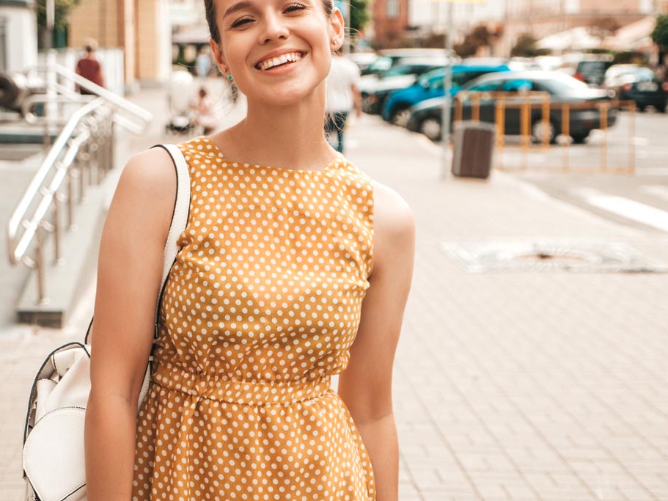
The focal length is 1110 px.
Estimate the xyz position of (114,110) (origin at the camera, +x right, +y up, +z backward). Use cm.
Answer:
(-250, 159, -1271)

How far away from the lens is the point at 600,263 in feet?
31.5

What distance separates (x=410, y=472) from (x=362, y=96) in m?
29.5

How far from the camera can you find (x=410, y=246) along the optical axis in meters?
2.02

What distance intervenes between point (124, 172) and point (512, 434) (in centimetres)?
382

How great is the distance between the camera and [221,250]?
180cm

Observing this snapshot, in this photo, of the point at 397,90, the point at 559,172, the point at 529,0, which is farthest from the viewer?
the point at 529,0

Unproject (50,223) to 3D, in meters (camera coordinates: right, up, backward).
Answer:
(-2.42, 0.23, -9.53)

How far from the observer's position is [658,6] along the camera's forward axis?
50452 millimetres

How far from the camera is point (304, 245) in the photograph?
1.86 m

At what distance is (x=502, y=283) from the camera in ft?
28.8

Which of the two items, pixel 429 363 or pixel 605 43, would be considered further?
pixel 605 43

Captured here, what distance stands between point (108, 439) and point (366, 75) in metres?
41.1

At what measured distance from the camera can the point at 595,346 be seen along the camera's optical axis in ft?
22.7

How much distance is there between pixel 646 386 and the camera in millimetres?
6110

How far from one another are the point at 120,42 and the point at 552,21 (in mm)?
34311

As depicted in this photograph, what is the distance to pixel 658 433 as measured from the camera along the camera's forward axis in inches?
210

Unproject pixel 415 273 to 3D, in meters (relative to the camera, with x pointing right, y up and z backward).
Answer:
(0.67, -0.19, -9.08)

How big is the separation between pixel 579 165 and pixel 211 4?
57.5ft

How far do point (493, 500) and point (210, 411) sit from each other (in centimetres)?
288

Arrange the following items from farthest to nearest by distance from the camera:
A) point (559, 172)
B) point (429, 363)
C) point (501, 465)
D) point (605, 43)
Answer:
point (605, 43) > point (559, 172) > point (429, 363) > point (501, 465)

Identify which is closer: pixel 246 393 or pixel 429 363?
pixel 246 393

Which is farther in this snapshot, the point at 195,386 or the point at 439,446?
the point at 439,446
